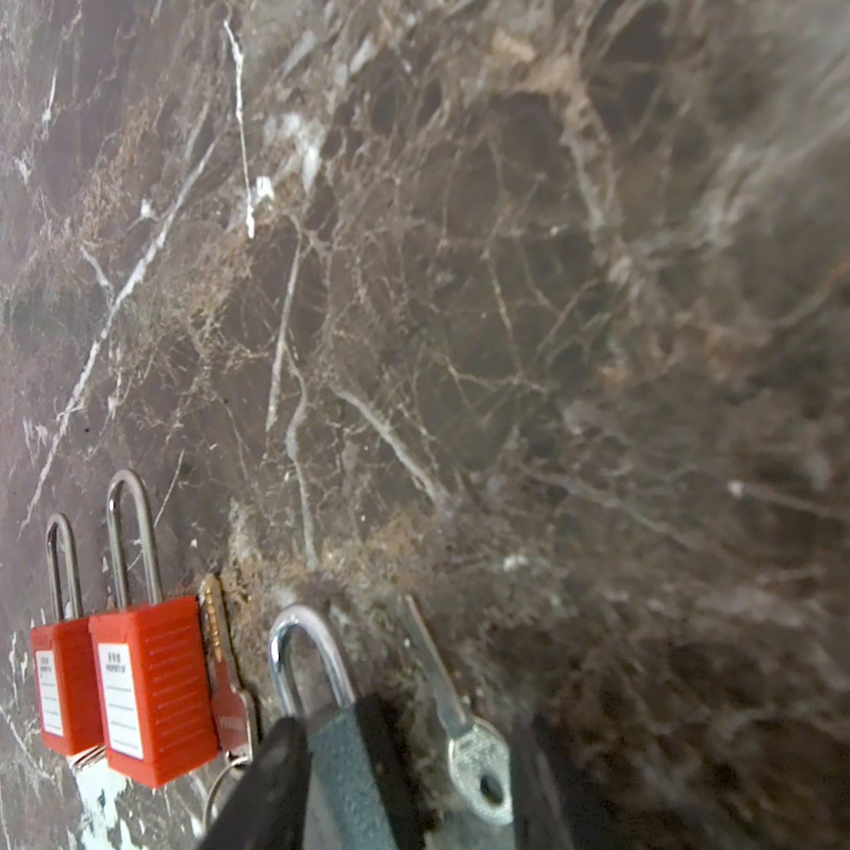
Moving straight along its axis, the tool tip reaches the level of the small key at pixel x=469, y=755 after 0.008 m.
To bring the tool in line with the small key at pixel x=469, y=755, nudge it right.
